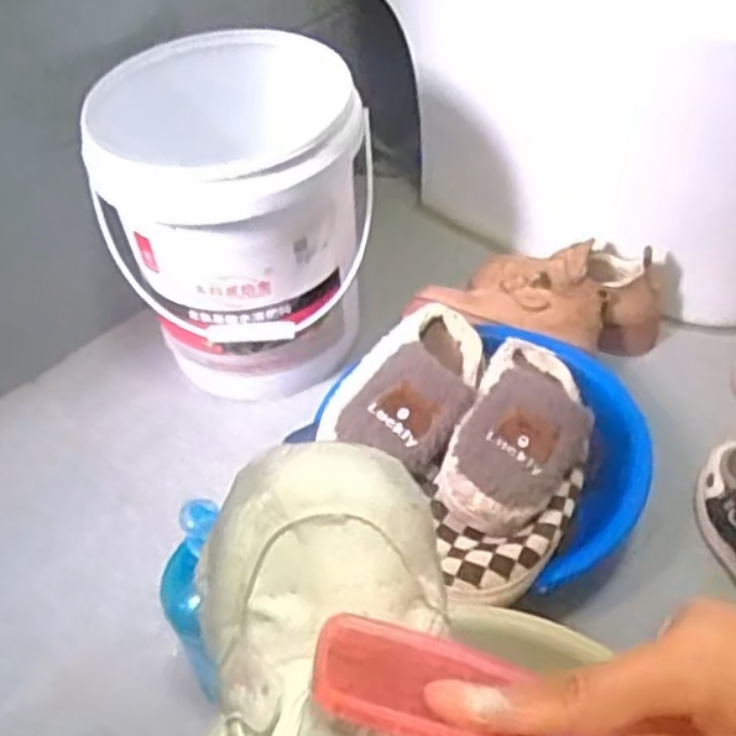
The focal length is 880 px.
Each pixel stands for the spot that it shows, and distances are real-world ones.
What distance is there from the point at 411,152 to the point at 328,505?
41.68 inches

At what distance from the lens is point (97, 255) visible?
1.051 m

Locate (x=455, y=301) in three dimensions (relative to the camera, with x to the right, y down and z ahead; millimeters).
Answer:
(103, -78, 1032)

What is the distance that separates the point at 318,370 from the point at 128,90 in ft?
1.298

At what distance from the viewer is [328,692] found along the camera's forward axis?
263 mm

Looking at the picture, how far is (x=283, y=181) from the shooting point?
86.0 centimetres

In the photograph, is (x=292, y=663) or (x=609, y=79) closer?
(x=292, y=663)

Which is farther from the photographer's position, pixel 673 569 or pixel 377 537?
pixel 673 569

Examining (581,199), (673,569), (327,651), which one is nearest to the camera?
(327,651)

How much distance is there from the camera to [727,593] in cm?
89.0

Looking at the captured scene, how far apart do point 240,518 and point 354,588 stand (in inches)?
1.97

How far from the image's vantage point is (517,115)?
43.73 inches

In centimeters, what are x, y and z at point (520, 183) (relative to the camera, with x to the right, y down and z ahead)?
(19.9, -24.1, 115.8)

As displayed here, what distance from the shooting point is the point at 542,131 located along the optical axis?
111.8 centimetres

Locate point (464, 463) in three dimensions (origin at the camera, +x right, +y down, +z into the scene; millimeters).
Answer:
(85, 84, 777)

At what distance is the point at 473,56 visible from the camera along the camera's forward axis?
1070 millimetres

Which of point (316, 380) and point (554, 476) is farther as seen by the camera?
point (316, 380)

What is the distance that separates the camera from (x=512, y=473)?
2.547 feet

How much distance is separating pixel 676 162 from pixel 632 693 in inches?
31.46

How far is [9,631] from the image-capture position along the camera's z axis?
880mm

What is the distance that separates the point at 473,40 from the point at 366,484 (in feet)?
2.843

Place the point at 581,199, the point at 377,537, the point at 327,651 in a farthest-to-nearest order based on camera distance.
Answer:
the point at 581,199 → the point at 377,537 → the point at 327,651

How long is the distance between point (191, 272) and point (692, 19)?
0.628 meters
